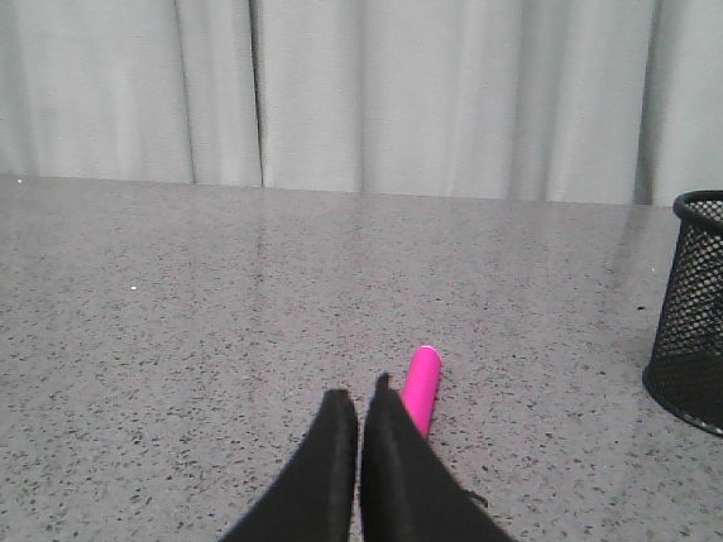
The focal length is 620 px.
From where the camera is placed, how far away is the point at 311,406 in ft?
0.952

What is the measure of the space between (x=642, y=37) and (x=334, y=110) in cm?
31.0

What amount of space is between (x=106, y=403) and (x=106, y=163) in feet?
1.378

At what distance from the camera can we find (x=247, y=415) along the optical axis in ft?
0.924

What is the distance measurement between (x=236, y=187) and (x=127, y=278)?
0.812 feet

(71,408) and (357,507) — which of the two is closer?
(357,507)

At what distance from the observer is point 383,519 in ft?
0.266

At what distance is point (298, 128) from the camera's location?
0.627 meters

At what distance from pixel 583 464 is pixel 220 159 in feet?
1.597

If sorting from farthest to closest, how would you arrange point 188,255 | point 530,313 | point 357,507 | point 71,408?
point 188,255, point 530,313, point 71,408, point 357,507

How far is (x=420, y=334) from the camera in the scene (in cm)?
36.2

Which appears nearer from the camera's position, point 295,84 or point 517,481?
point 517,481

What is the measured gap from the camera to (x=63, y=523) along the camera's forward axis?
0.721 ft

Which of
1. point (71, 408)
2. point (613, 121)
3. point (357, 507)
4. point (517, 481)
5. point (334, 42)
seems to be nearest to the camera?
point (357, 507)

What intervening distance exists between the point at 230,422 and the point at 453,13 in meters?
0.464

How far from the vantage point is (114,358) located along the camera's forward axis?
322mm

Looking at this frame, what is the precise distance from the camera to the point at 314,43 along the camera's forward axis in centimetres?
59.5

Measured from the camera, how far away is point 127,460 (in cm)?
25.1

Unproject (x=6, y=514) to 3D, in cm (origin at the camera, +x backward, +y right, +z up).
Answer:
(-22.2, -12.4, -8.5)

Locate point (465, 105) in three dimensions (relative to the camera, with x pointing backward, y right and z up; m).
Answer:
(-0.618, 0.104, 0.165)

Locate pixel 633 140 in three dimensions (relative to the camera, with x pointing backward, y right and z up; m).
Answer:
(-0.647, 0.282, 0.135)

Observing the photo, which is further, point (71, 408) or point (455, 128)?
point (455, 128)

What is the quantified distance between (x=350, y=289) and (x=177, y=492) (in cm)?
20.3
